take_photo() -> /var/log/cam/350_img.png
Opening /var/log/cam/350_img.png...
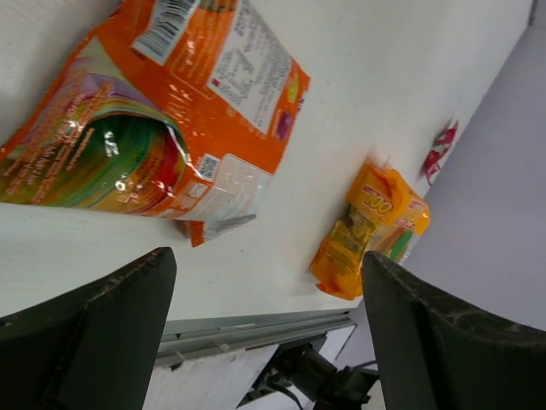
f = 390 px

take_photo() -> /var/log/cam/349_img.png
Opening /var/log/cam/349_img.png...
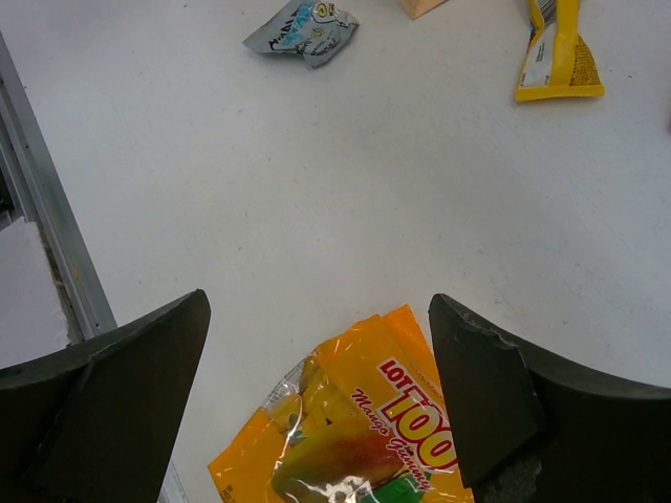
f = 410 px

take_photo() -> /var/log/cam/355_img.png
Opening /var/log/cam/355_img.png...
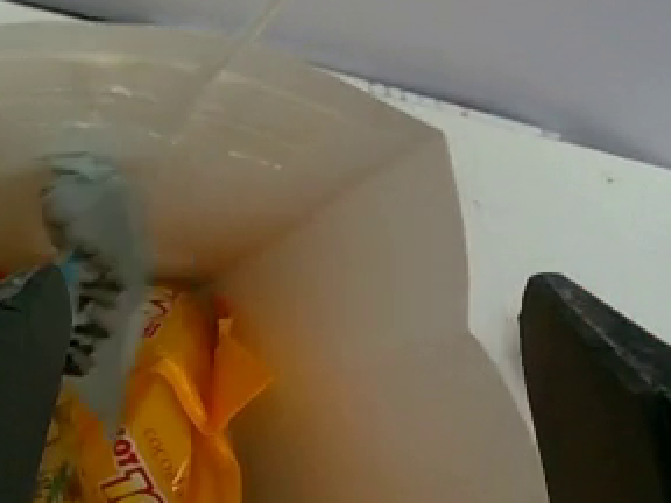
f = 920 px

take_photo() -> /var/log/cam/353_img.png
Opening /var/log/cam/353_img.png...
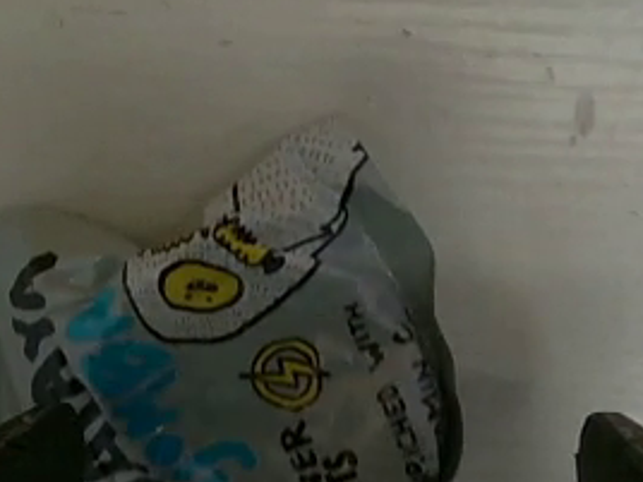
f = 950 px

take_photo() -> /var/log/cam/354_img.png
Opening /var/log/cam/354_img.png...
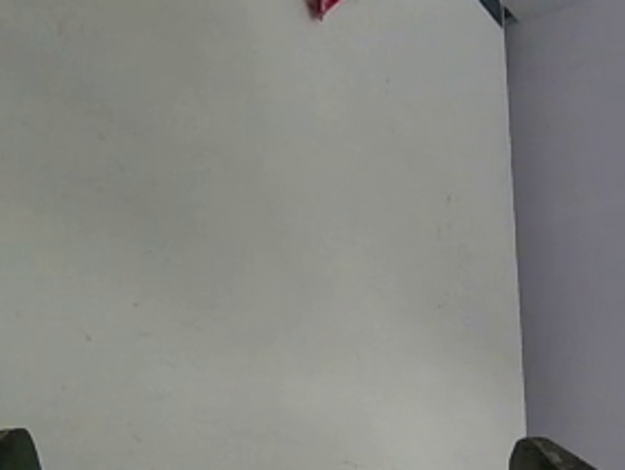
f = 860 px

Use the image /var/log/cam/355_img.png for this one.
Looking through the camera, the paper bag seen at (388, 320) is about 0.277 meters away.
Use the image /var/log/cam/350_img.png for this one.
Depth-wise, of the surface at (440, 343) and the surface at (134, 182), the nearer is the surface at (440, 343).
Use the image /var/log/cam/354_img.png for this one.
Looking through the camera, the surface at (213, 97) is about 0.530 meters away.
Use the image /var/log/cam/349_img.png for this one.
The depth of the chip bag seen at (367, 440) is 0.246 meters.
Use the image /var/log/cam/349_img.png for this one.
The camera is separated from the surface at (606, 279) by 0.294 meters.
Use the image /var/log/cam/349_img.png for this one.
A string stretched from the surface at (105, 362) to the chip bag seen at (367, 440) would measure 0.196 meters.
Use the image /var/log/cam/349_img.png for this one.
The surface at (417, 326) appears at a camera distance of 0.295 meters.
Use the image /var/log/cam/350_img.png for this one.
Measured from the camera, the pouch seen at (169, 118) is 0.158 meters away.
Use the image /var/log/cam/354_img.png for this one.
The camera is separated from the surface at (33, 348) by 0.381 meters.
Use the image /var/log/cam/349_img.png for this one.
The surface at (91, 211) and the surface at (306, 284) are 0.248 meters apart.
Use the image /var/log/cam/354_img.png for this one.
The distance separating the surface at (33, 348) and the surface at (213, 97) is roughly 0.209 meters.
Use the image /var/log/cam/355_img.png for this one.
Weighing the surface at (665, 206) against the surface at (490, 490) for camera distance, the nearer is the surface at (490, 490).
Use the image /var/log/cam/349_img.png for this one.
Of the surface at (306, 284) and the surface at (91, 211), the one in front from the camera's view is the surface at (306, 284).
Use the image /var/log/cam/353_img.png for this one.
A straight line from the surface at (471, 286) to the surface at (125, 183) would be 0.064 meters long.
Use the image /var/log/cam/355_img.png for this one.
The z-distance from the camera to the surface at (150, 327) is 0.305 meters.
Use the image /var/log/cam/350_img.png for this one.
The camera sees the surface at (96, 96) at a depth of 0.146 meters.
